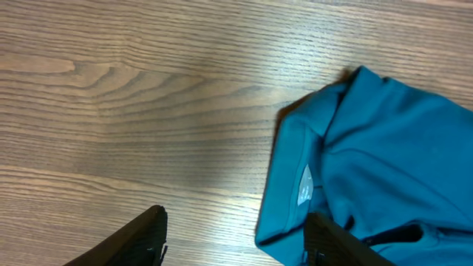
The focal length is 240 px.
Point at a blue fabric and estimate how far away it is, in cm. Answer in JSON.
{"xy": [378, 134], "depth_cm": 22.3}
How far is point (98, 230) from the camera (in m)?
0.28
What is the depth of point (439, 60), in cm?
23.1
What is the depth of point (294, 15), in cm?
22.2
